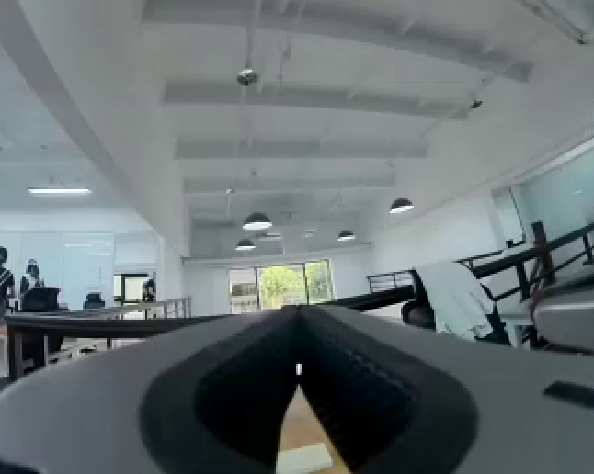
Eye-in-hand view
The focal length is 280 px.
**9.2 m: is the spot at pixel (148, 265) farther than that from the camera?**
No

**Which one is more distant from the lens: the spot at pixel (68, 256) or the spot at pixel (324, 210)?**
The spot at pixel (324, 210)

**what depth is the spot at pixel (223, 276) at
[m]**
5.88 m

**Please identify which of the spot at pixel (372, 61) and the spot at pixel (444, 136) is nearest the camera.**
The spot at pixel (372, 61)

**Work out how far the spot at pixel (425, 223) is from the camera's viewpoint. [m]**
5.80 m

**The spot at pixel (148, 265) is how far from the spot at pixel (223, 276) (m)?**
1.56 m

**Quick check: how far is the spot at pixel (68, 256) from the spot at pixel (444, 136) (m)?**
7.79 m

